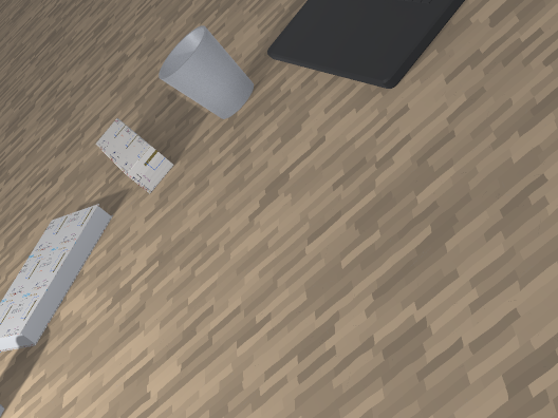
Q1. What distance separates the book seen at <43, 281> from the cup seen at <206, 74>? No need to be exact. Don't use digits.
A1. Thirty-two centimetres

Q2. For the book seen at <43, 281> and the point at <75, 179>, which is farther from the camera?
A2. The point at <75, 179>

Q3. What's the distance from my viewpoint to the point at <205, 89>? No need to be exact. Don't use digits.
A3. One hundred fifty centimetres

